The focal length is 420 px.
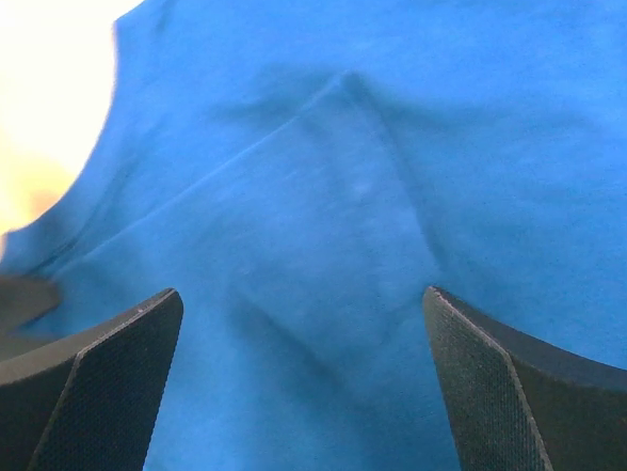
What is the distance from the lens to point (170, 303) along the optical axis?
0.139 meters

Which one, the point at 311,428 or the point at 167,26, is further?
the point at 167,26

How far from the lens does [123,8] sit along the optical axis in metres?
0.214

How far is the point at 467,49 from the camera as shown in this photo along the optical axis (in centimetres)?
14.8

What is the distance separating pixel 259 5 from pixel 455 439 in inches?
7.16

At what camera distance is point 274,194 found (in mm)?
179

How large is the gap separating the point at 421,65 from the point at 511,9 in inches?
1.33

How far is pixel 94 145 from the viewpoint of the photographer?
0.221 meters

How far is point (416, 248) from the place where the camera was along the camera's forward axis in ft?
0.509

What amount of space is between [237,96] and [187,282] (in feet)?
0.288

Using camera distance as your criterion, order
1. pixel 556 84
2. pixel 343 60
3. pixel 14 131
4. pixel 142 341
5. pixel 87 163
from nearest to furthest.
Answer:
1. pixel 142 341
2. pixel 556 84
3. pixel 343 60
4. pixel 87 163
5. pixel 14 131

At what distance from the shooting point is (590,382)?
63 millimetres

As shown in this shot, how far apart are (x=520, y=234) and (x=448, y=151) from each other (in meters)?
0.038

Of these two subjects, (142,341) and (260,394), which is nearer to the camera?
(142,341)

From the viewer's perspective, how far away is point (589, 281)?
133mm

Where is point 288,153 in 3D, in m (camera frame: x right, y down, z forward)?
(-0.011, -0.034, 0.176)

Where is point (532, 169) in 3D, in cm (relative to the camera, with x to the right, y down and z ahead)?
(7.4, -2.2, 14.0)

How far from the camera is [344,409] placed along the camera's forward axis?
164mm

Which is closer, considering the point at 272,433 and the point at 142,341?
the point at 142,341

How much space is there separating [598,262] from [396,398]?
0.084 metres

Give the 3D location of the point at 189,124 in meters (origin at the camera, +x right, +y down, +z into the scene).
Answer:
(-0.058, -0.052, 0.197)

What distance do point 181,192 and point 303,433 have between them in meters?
0.120

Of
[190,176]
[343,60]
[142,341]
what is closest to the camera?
[142,341]
